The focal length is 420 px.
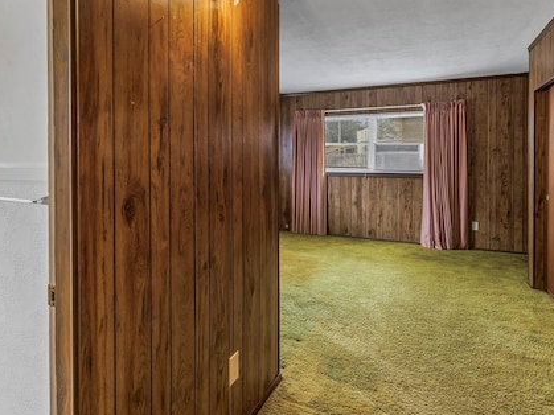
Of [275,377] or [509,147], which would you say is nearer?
[275,377]

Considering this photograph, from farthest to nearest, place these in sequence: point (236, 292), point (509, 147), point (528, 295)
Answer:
point (509, 147), point (528, 295), point (236, 292)

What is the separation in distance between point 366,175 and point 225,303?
503cm

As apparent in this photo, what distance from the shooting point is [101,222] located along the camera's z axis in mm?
1011

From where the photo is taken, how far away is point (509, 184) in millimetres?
5680

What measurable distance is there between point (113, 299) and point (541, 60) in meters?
4.12

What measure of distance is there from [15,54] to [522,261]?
5.54 meters

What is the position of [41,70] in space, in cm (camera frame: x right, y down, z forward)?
(-79, -46, 129)

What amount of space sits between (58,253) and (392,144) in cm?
581

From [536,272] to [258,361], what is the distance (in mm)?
3217

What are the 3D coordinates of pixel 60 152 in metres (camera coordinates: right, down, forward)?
(-0.53, -0.13, 0.95)

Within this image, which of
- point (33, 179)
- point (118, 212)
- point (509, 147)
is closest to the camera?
point (118, 212)

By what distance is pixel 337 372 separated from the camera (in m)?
2.48

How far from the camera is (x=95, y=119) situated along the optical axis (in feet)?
3.20

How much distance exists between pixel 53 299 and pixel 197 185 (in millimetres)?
588

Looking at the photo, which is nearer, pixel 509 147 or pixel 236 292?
pixel 236 292

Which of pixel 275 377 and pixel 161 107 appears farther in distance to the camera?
pixel 275 377

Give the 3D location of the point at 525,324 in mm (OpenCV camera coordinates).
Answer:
(1786, 849, 3334)

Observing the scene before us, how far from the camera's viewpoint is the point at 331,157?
21.7ft

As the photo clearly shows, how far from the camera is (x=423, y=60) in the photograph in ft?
15.3

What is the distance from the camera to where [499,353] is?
9.29ft

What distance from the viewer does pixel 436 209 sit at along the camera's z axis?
19.2ft

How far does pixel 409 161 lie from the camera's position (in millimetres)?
6207
